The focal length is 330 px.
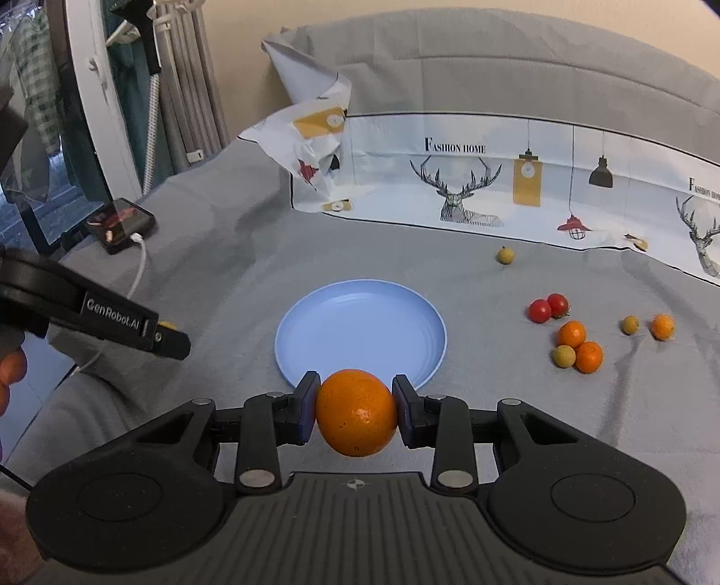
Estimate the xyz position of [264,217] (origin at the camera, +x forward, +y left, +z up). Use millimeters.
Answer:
(545, 158, 145)

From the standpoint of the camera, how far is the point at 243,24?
72.1 cm

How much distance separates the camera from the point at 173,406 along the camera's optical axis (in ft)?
1.130

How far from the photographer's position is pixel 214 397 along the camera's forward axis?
35.2cm

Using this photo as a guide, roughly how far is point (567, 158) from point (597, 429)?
52.2 centimetres

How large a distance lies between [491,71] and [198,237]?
60.6 centimetres

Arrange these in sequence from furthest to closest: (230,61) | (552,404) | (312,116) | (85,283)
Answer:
(230,61) > (312,116) > (552,404) > (85,283)

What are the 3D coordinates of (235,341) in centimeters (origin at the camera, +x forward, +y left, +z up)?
(41.7, 16.0, -5.1)

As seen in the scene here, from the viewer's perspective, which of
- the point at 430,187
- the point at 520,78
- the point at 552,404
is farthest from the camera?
the point at 430,187

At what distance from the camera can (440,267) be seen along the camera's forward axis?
501 millimetres

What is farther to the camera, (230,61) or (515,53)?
(230,61)

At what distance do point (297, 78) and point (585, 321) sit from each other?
72.9 centimetres

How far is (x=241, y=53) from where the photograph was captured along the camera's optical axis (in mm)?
791

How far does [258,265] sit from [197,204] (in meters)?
0.147

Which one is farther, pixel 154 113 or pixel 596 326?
pixel 154 113

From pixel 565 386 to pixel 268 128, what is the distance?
66.4cm

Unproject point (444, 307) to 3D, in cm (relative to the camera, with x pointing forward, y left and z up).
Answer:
(43.6, -11.4, -0.6)

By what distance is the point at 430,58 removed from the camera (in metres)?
0.536

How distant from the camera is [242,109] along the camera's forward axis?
927 mm

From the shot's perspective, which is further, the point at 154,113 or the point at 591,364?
the point at 154,113

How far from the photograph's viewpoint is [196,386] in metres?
0.364

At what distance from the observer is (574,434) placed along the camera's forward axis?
0.067 meters

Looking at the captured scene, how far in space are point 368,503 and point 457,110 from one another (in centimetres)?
69.6
